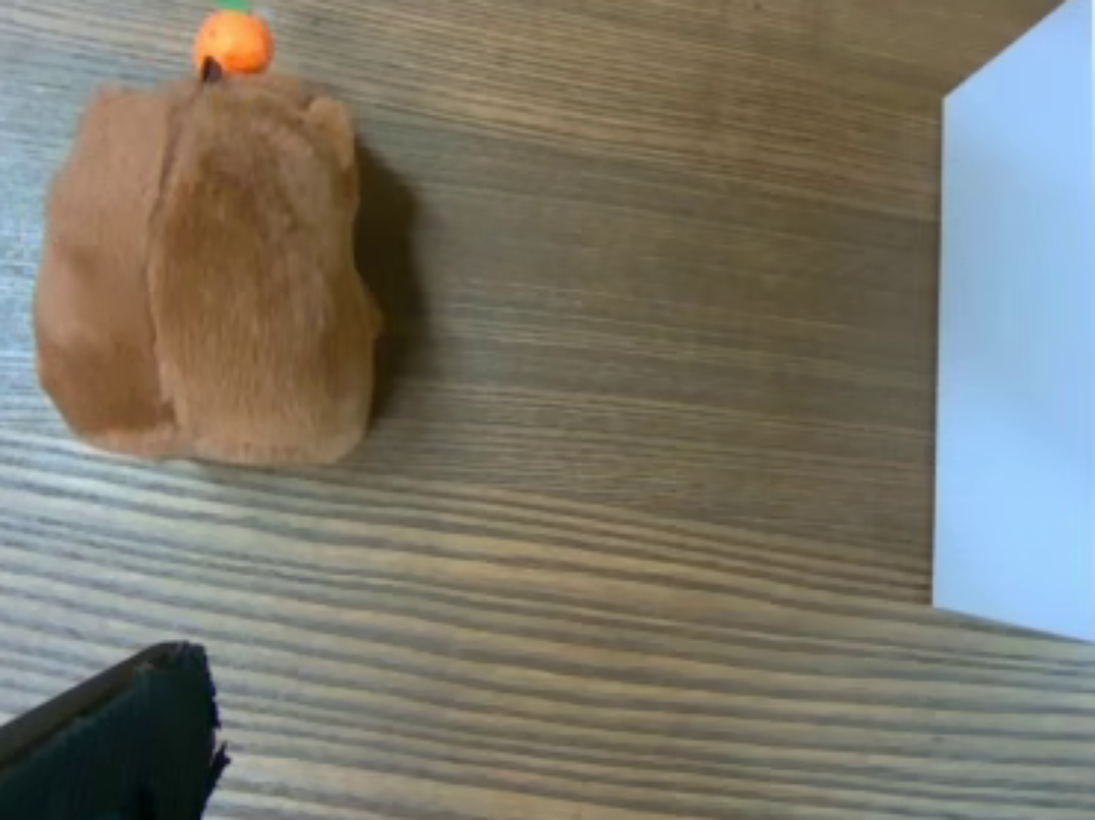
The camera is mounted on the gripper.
Estimate how far from the lens the brown plush toy is. Use cm. Just the number.
Answer: 22
How long is the brown plush toy in actual size, in cm? Just the number.
Answer: 10
